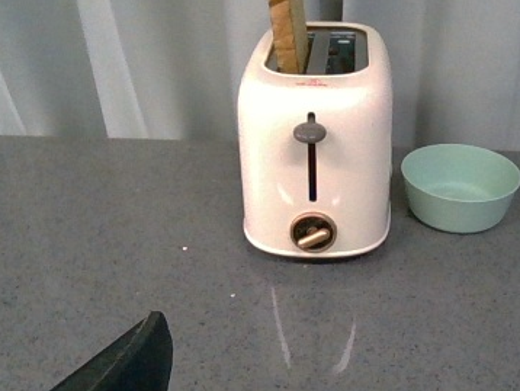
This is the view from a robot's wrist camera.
What about the toaster, within 0.2 metres of the jaw tips? No.
How far in front of the end effector tip, along its axis, is the brown slice in meters? 0.424
Is the brown slice to the gripper's left or to its right? left
